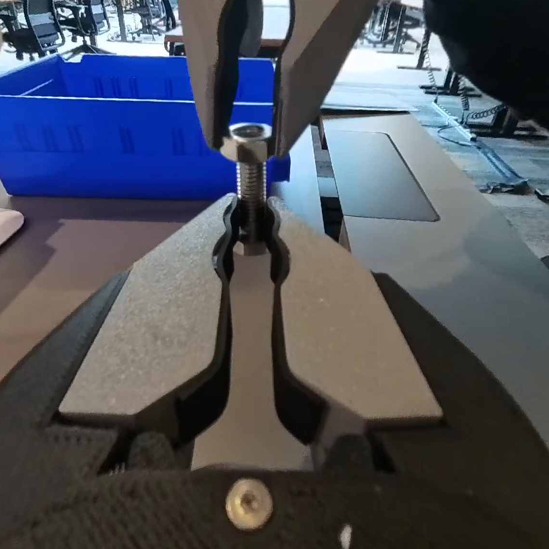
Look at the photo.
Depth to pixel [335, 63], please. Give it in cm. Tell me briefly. About 10.7 centimeters.
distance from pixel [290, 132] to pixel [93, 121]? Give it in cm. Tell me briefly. Somewhere around 27.4 centimeters.
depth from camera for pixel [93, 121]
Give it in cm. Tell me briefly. Looks like 31.4 centimeters.
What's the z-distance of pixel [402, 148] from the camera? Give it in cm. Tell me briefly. I'd say 52.7 centimeters.
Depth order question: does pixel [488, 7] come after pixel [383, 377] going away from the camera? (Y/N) Y.
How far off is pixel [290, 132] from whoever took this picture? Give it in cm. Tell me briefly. About 11.3 centimeters.
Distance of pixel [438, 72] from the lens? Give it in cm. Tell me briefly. Around 414.5 centimeters.
